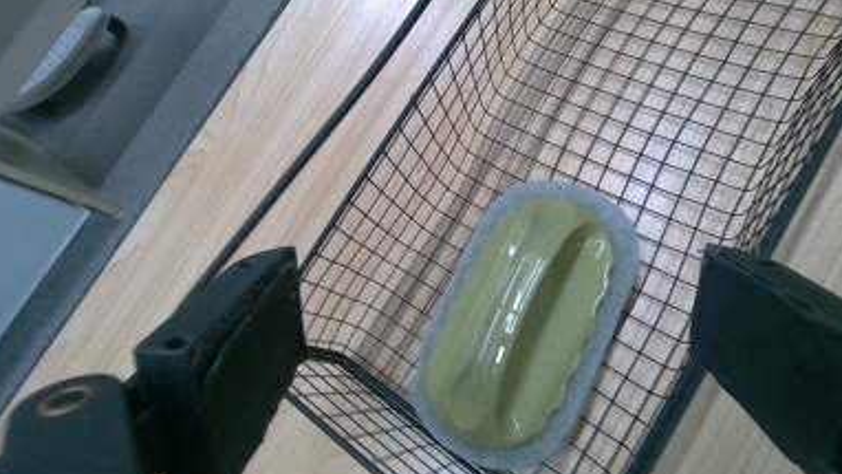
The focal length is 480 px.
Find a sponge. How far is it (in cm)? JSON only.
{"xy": [525, 322], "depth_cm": 19.9}
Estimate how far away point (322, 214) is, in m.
0.303
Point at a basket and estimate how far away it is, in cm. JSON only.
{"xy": [660, 91], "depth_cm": 25.4}
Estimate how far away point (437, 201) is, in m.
0.276
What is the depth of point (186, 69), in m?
1.369
